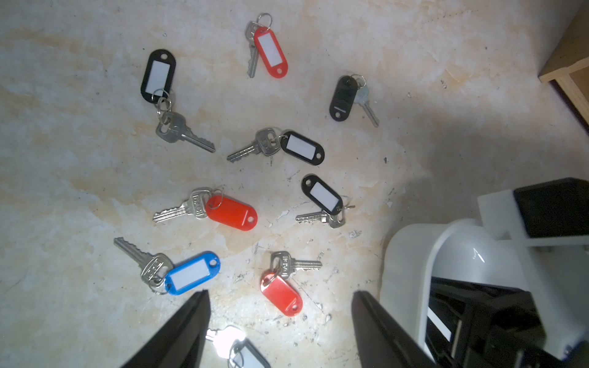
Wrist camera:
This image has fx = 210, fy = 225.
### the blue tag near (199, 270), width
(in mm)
Probably around 22 mm.

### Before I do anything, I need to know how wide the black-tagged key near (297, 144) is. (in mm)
About 22 mm, judging by the image.

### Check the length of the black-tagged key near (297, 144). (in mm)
Maybe 50 mm.

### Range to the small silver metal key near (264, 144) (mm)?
It's roughly 203 mm from the lens.

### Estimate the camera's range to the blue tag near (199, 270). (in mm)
About 183 mm from the camera.

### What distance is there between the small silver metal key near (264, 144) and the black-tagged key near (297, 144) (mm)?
roughly 33 mm

